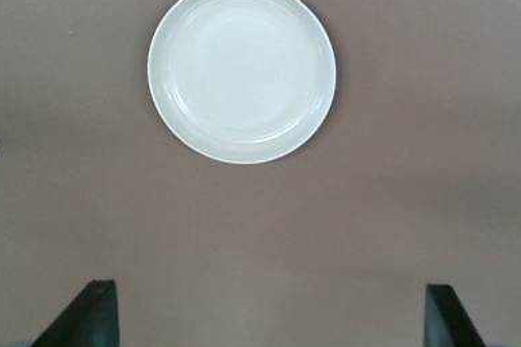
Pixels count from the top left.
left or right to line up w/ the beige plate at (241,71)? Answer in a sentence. Pretty sure it's left.
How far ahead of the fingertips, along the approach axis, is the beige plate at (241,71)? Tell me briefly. Estimated 41.9 cm.
